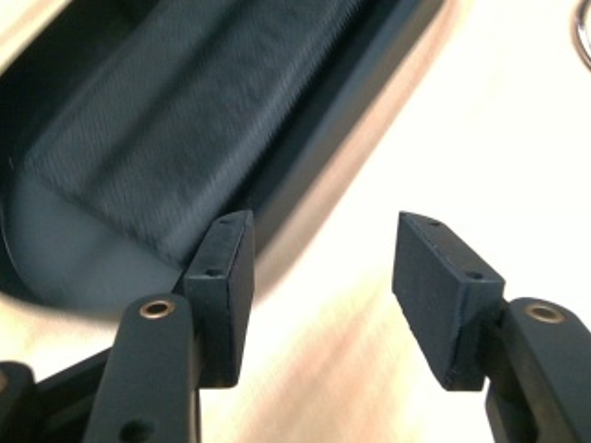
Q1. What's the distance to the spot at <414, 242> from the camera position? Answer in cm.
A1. 9.2

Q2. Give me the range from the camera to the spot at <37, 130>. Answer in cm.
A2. 20.5

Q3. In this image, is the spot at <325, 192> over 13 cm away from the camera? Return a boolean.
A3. true

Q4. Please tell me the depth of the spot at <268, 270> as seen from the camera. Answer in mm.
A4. 166

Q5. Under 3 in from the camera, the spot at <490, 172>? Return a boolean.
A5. false

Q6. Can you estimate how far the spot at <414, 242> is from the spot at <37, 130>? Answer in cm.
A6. 20.5

